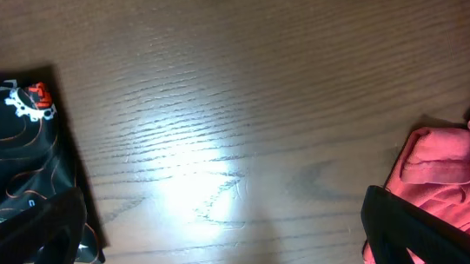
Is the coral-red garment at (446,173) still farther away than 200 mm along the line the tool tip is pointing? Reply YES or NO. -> NO
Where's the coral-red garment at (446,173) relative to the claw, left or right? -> right
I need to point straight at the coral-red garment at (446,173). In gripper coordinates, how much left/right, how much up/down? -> 178 mm to the right, 69 mm down
